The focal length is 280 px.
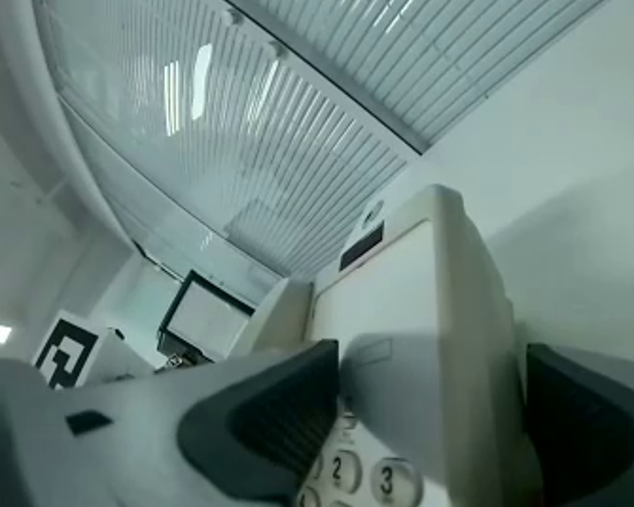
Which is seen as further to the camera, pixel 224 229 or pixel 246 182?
pixel 224 229

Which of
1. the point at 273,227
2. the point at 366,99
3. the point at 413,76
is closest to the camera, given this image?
the point at 413,76

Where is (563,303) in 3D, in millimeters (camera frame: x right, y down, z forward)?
(117, 31, 108)

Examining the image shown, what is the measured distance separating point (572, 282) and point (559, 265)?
1.6 centimetres

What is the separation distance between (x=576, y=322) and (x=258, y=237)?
3.914 ft

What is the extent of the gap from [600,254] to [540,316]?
0.05 metres

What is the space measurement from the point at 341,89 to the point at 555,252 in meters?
0.45

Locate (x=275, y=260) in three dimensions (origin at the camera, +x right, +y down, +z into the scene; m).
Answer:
(-0.186, 0.030, 1.355)

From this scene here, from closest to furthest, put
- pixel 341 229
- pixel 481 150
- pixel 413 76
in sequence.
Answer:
pixel 481 150
pixel 413 76
pixel 341 229

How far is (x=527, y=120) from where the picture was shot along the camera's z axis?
0.706ft

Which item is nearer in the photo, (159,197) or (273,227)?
(273,227)

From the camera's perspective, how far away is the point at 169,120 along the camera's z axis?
0.87 meters

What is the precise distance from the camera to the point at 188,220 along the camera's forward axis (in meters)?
1.54

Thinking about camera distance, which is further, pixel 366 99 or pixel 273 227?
pixel 273 227

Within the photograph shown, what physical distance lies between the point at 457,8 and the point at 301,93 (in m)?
0.34

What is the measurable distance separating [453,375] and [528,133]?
0.838 feet

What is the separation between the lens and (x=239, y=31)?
47.6cm

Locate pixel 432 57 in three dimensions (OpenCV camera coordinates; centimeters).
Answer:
(15.7, -29.6, 34.1)

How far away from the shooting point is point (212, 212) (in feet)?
4.17

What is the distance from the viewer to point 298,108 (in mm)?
561

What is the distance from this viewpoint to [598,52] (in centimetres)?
13.8

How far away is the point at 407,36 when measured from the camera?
33.6 cm

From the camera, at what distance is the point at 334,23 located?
1.252 ft
